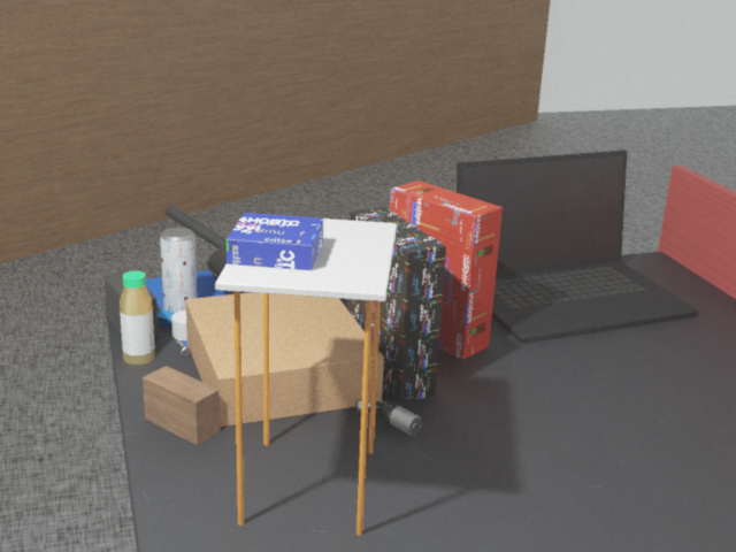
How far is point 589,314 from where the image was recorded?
1.553m

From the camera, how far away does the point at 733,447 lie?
1.225 metres

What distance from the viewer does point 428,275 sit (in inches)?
48.64

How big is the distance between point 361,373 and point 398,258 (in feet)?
0.531

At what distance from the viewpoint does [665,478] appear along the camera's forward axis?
1.156 metres

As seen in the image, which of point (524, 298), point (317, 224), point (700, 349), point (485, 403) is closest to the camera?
point (317, 224)

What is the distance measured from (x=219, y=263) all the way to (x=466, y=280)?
1.595 ft

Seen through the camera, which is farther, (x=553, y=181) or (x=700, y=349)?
(x=553, y=181)

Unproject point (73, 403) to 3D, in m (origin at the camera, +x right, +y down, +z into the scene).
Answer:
(-0.879, 0.379, 2.840)

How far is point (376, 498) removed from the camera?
1098 mm

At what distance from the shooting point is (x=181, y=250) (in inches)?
57.79

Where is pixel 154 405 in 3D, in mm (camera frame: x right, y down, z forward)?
(-271, 164, 1212)

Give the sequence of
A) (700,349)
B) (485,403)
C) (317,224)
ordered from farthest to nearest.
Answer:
(700,349)
(485,403)
(317,224)

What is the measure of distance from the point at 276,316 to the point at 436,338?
23.9 cm

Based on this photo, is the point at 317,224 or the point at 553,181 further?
the point at 553,181

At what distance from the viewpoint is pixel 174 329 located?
4.724 feet

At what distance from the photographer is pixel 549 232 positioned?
5.583 feet

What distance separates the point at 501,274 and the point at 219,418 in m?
0.669

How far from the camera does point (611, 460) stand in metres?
1.188

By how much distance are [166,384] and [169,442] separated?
7.1 cm

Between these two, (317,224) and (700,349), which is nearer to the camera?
(317,224)

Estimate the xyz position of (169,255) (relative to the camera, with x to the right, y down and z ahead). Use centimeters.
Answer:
(-30.6, -3.1, 147.1)

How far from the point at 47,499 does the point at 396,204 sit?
146.2 centimetres
